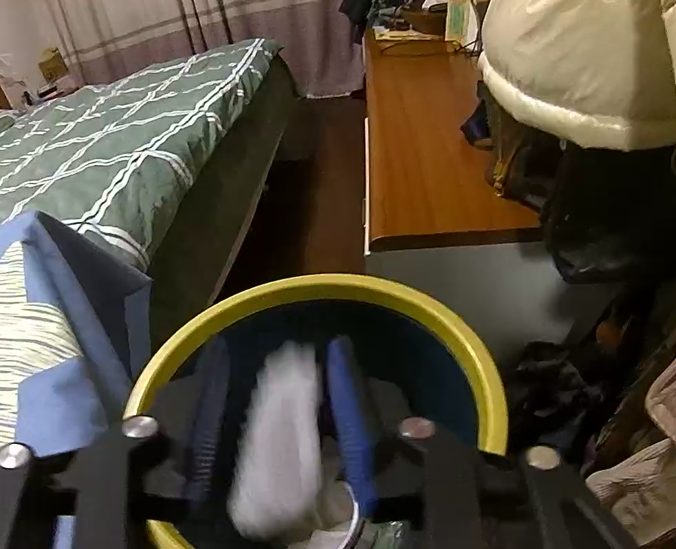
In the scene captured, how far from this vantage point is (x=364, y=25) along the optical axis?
1.931 meters

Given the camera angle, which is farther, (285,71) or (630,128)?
(285,71)

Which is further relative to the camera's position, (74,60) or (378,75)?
(74,60)

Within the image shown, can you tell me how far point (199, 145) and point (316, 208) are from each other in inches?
33.38

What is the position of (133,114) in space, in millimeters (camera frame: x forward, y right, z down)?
(1241, -687, -545)

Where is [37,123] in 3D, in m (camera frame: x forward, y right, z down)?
(1.585, -1.451, -0.734)

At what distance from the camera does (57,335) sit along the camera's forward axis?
23.9 cm

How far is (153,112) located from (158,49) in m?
1.865

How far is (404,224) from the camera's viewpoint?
57.0 cm

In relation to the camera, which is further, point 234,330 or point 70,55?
point 70,55

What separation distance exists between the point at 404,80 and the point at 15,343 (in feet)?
3.606

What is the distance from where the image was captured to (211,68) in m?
1.566

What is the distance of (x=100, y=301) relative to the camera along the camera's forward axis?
16.23 inches

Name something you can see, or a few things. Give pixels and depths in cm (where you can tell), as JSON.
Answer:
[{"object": "yellow-rimmed trash bin", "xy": [484, 384], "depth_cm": 23.4}, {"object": "wooden desk", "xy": [419, 152], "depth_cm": 72.8}, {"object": "white foam net", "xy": [277, 446]}]

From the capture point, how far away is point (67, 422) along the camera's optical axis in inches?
7.35

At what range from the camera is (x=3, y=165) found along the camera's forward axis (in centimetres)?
119.7

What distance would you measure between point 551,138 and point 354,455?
19.73 inches

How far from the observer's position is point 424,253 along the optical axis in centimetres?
55.6
